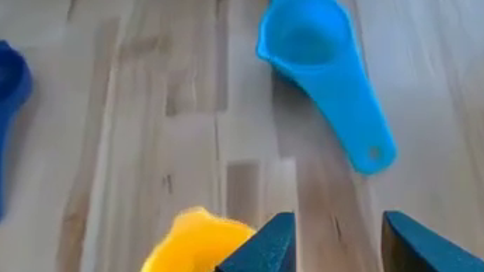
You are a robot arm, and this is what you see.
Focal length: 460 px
The horizontal offset in the image from the tool tip to the yellow cup located at [202, 240] is 6.3 centimeters to the left.
